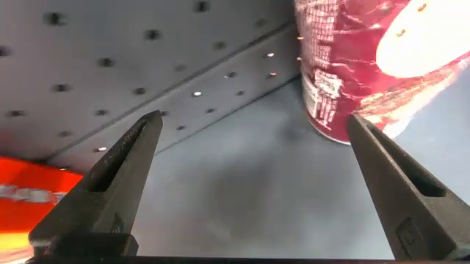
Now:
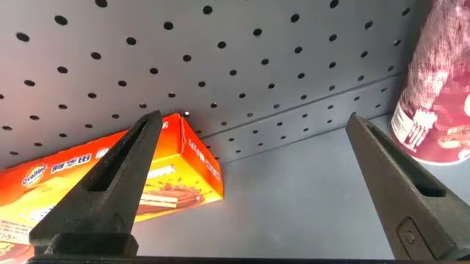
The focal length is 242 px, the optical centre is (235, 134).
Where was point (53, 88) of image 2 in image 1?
out of view
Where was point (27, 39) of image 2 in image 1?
out of view
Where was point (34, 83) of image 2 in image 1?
out of view
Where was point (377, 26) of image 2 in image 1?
out of view
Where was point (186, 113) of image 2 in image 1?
out of view
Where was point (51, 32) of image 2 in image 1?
out of view
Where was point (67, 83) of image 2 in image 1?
out of view
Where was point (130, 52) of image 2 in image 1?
out of view
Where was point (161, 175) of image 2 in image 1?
out of view
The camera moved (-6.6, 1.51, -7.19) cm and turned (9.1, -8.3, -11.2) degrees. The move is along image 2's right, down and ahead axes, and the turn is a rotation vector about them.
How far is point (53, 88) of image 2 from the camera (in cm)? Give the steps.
Same point in image 1: out of view, so can't triangulate
Depth ≈ 16.1 cm
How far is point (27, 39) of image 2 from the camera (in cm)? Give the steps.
Same point in image 1: out of view, so can't triangulate
Depth ≈ 13.3 cm
